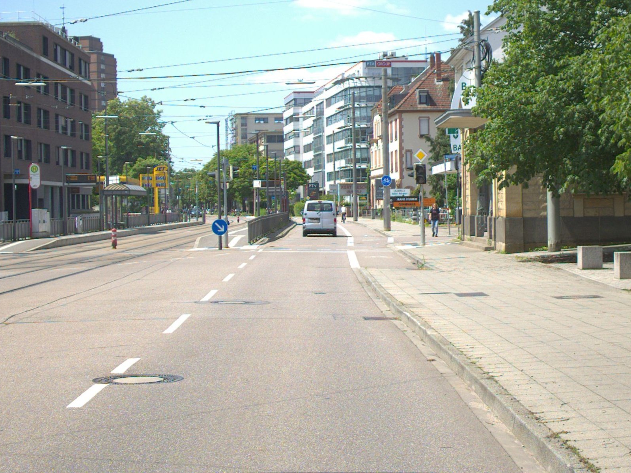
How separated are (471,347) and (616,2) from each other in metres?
18.9

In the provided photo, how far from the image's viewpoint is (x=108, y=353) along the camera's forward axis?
1449 centimetres

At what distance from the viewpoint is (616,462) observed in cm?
766

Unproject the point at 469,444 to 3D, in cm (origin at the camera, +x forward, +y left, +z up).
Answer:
(882, -101, -135)

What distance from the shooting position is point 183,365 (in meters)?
13.2

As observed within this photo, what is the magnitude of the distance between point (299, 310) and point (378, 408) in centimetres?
1021

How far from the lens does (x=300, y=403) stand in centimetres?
1073

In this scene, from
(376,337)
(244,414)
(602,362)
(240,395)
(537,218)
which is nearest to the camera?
(244,414)

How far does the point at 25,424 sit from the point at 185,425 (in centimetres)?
115

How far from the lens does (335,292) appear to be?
83.7 feet

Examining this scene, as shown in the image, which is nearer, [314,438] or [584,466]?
[584,466]

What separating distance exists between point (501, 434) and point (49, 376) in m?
4.89

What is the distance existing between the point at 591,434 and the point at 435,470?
114 centimetres

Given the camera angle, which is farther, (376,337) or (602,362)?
(376,337)

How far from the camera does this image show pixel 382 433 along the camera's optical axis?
931 centimetres

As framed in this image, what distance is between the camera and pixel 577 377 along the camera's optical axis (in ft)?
37.0

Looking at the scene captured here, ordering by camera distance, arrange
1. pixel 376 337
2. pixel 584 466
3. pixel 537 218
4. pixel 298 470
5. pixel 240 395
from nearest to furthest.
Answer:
pixel 584 466 < pixel 298 470 < pixel 240 395 < pixel 376 337 < pixel 537 218

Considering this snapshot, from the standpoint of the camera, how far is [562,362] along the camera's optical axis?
12.5m

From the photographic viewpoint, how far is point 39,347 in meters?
15.5

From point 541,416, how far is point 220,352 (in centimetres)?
588

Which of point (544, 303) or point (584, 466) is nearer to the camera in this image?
point (584, 466)

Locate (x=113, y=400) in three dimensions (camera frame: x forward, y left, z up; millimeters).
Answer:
(10755, 1604, -1295)

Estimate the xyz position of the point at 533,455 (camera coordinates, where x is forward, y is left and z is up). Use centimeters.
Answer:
(860, -139, -139)
